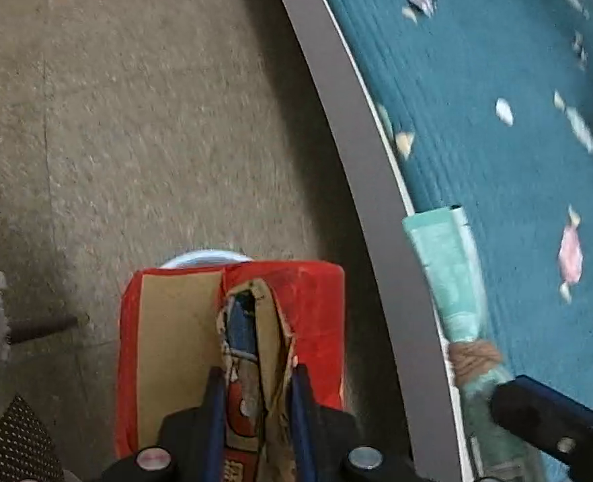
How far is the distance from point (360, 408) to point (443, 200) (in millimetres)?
545

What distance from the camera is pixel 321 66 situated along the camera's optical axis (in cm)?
65.8

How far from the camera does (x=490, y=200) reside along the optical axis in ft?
1.763

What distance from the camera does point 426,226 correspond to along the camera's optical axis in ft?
0.645

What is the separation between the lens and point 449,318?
16.8cm

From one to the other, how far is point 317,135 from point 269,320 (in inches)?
35.94

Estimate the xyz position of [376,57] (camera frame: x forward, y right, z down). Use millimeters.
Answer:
(551, 120, -267)

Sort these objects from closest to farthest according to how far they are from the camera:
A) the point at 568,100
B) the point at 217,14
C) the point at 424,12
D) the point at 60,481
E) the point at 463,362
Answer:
1. the point at 463,362
2. the point at 60,481
3. the point at 424,12
4. the point at 568,100
5. the point at 217,14

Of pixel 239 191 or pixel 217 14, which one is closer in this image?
pixel 239 191

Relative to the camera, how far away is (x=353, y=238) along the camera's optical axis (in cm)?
94.5

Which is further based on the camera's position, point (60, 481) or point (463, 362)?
point (60, 481)

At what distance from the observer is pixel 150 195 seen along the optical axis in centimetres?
83.3

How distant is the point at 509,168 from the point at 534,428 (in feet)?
1.806

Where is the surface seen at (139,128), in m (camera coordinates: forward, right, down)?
(0.860, -0.347, -0.259)

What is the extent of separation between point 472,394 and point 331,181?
841 millimetres

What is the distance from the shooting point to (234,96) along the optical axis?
0.949 metres

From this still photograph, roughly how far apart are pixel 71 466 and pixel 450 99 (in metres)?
0.954

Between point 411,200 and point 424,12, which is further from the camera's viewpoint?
point 424,12

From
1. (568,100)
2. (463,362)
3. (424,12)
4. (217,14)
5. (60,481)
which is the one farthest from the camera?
(217,14)

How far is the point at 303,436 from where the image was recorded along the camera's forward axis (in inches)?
3.34

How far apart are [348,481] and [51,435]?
835 mm

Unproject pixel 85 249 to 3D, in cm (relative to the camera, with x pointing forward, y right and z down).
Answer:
(76.5, -42.8, 1.2)

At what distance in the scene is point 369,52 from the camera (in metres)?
0.554
